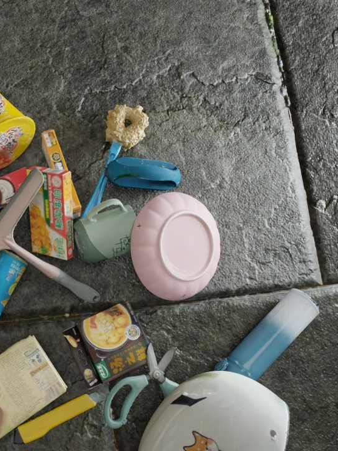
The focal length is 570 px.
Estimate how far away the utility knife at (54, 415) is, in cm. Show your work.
Edge pixels: (13, 439), (104, 394)
Actual size across the view ≈ 17.4 cm
Size in pixels = sqrt((104 - 13)^2 + (439 - 394)^2) = 102 px
Distance = focal length * actual size / size in pixels = 570 * 17.4 / 102 = 97.2 cm
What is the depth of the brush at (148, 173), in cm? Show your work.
Edge pixels: (106, 170), (181, 177)
Actual size across the view ≈ 13.6 cm
Size in pixels = sqrt((181 - 106)^2 + (177 - 170)^2) = 75 px
Distance = focal length * actual size / size in pixels = 570 * 13.6 / 75 = 103.4 cm
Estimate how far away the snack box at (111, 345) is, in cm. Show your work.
Edge pixels: (75, 360), (142, 329)
Actual size across the view ≈ 13.0 cm
Size in pixels = sqrt((142 - 75)^2 + (360 - 329)^2) = 74 px
Distance = focal length * actual size / size in pixels = 570 * 13.0 / 74 = 100.1 cm
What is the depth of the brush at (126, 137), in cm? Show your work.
Edge pixels: (116, 105), (89, 210)
Actual size across the view ≈ 20.4 cm
Size in pixels = sqrt((116 - 89)^2 + (210 - 105)^2) = 108 px
Distance = focal length * actual size / size in pixels = 570 * 20.4 / 108 = 107.7 cm
